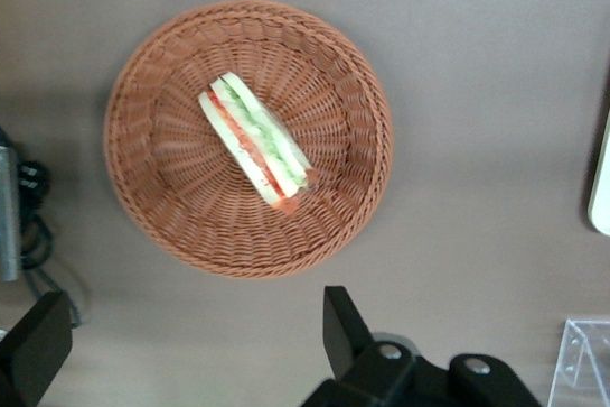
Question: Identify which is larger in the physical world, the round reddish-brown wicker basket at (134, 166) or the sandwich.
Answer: round reddish-brown wicker basket

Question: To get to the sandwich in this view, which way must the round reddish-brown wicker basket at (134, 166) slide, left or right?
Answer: right

